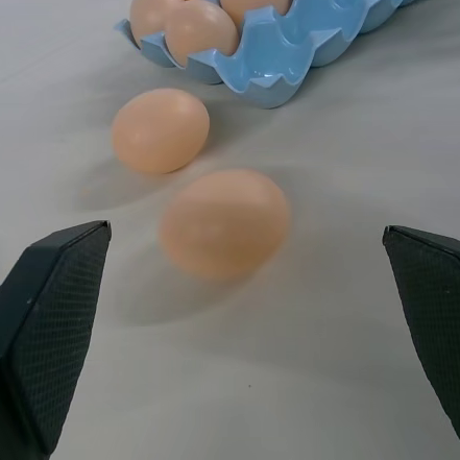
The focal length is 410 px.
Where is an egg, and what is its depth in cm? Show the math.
Position in the image: (224, 224)
Endpoints: (176, 265), (275, 183)
Size in pixels = √((275 - 176)² + (265 - 183)²) = 129 px
Physical size ≈ 5.0 cm
Depth = focal length · physical size / size in pixels = 410 · 5.0 / 129 = 15.9 cm
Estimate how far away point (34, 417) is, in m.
0.063
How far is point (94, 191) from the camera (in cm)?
23.1
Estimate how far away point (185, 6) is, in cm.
23.9
